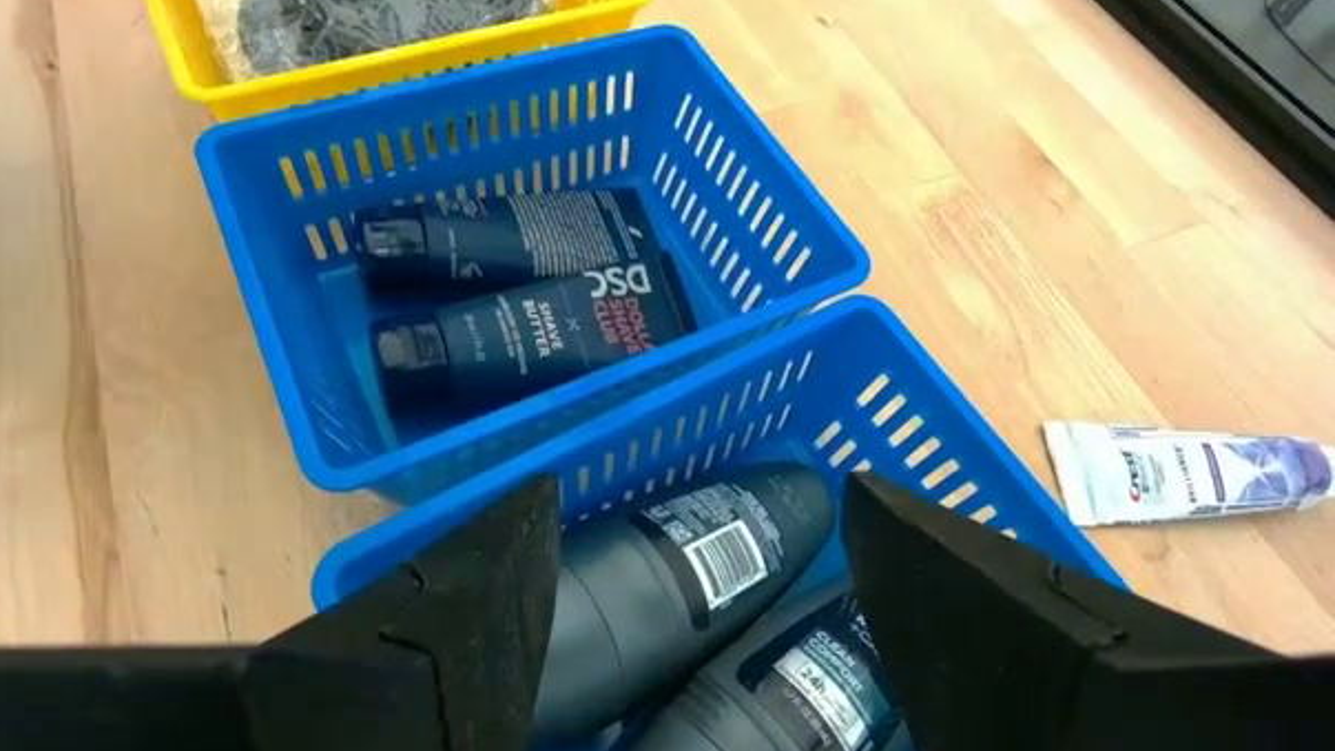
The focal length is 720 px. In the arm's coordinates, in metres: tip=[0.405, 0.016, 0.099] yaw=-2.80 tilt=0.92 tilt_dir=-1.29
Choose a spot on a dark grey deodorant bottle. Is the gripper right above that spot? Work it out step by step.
Dark grey deodorant bottle: pixel (678, 570)
Where the gripper would land: (653, 607)
Offset right in the picture ~ 0.007 m
Offset up in the picture ~ 0.009 m
Picture right, in the arm's axes = (cos(yaw), sin(yaw)) = (cos(-2.80), sin(-2.80)) = (-0.942, -0.335)
Picture up, in the arm's axes = (-sin(yaw), cos(yaw)) = (0.335, -0.942)
Move = offset right * picture right + offset up * picture up = 0.007 * (-0.942, -0.335) + 0.009 * (0.335, -0.942) = (-0.004, -0.011) m
New position = tip + move = (0.405, 0.016) + (-0.004, -0.011) = (0.401, 0.005) m
Distance to move = sqrt((-0.004)**2 + (-0.011)**2) = 0.012 m
Lined up (within 0.02 m)? 0.012 < 0.02, so yes
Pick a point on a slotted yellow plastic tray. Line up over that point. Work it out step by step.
Slotted yellow plastic tray: pixel (472, 45)
Where the gripper would land: (653, 607)
Offset right in the picture ~ -0.057 m
Offset up in the picture ~ 0.162 m
Picture right, in the arm's axes = (cos(yaw), sin(yaw)) = (cos(-2.80), sin(-2.80)) = (-0.942, -0.335)
Picture up, in the arm's axes = (-sin(yaw), cos(yaw)) = (0.335, -0.942)
Move = offset right * picture right + offset up * picture up = -0.057 * (-0.942, -0.335) + 0.162 * (0.335, -0.942) = (0.108, -0.134) m
New position = tip + move = (0.405, 0.016) + (0.108, -0.134) = (0.513, -0.118) m
Distance to move = sqrt(0.108**2 + (-0.134)**2) = 0.172 m
Lined up before the move (within 0.02 m)? 0.172 >= 0.02, so no
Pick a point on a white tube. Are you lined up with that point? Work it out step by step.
White tube: pixel (1141, 475)
Where the gripper would land: (653, 607)
Offset right in the picture ~ 0.164 m
Offset up in the picture ~ 0.055 m
Picture right, in the arm's axes = (cos(yaw), sin(yaw)) = (cos(-2.80), sin(-2.80)) = (-0.942, -0.335)
Picture up, in the arm's axes = (-sin(yaw), cos(yaw)) = (0.335, -0.942)
Move = offset right * picture right + offset up * picture up = 0.164 * (-0.942, -0.335) + 0.055 * (0.335, -0.942) = (-0.136, -0.107) m
New position = tip + move = (0.405, 0.016) + (-0.136, -0.107) = (0.269, -0.091) m
Distance to move = sqrt((-0.136)**2 + (-0.107)**2) = 0.173 m
Lined up (within 0.02 m)? 0.173 >= 0.02, so no
